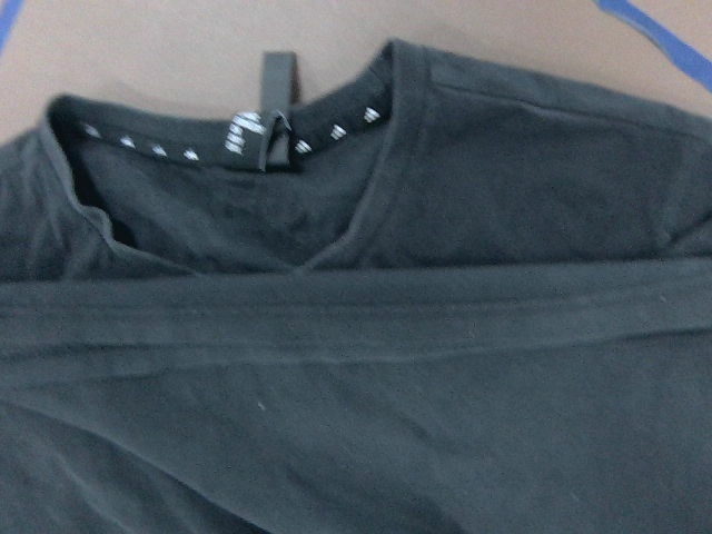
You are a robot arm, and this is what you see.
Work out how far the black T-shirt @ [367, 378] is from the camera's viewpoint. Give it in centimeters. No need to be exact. Somewhere near 25 centimeters.
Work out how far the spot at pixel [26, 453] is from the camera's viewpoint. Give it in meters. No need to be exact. 0.27 meters.
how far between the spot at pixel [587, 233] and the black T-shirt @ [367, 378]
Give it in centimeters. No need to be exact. About 13 centimeters, straight-line.
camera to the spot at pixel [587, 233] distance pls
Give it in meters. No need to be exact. Around 0.25 meters.
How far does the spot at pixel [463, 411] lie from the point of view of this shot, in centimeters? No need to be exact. 24 centimeters from the camera.
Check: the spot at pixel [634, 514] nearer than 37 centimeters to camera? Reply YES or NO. YES
